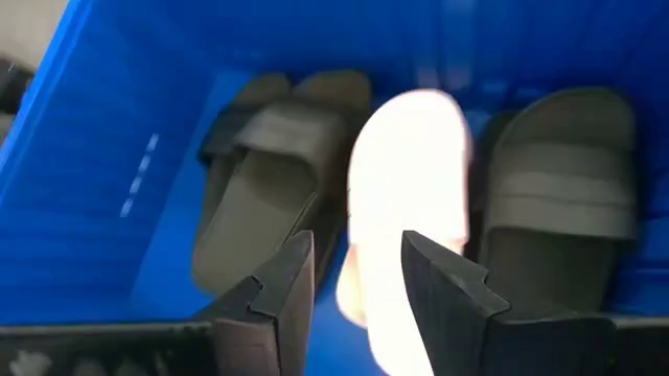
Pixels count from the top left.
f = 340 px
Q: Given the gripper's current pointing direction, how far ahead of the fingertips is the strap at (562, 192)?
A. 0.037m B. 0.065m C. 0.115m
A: C
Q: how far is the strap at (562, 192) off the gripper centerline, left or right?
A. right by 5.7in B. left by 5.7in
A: A
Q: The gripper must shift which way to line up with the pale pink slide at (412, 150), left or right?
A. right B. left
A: A
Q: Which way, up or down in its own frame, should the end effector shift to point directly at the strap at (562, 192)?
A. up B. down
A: B
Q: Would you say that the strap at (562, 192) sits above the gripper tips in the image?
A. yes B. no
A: A
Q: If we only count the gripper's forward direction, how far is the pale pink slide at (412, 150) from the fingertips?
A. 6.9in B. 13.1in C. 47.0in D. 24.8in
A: A
